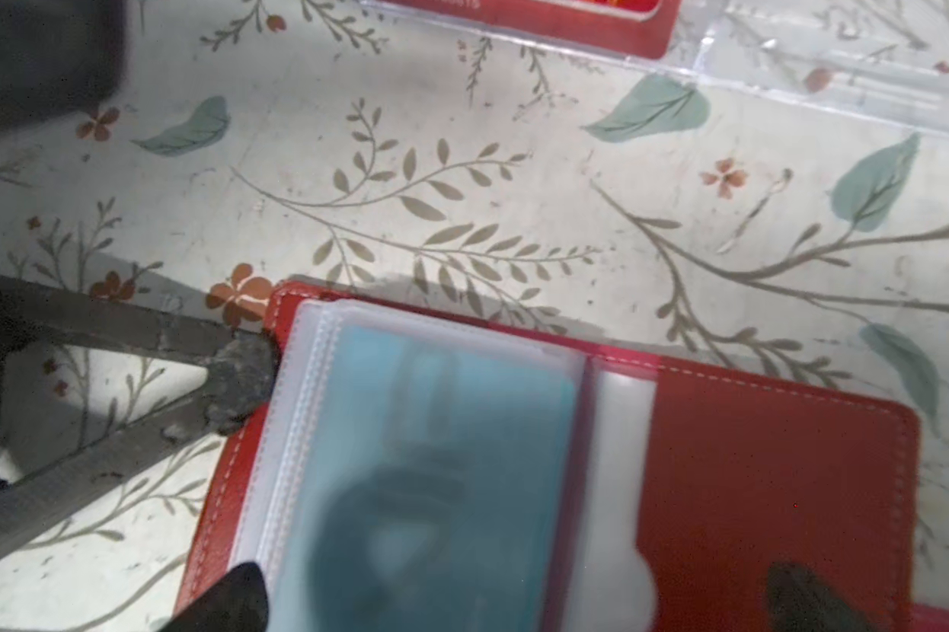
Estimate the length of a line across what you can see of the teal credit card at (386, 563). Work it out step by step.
Real size ≈ 5.6 cm
Endpoints: (285, 542), (544, 598)
Size in the image = sqrt((544 - 285)^2 + (598 - 542)^2) = 265 px
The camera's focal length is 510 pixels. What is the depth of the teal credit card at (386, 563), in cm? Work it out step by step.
Distance = focal length * real size / size in the image = 510 * 5.6 / 265 = 10.8 cm
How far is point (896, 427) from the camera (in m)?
0.117
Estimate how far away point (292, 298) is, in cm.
13.4
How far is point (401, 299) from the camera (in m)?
0.135
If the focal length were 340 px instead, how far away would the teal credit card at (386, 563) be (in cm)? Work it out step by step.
Distance = focal length * real size / size in the image = 340 * 5.6 / 265 = 7.2 cm
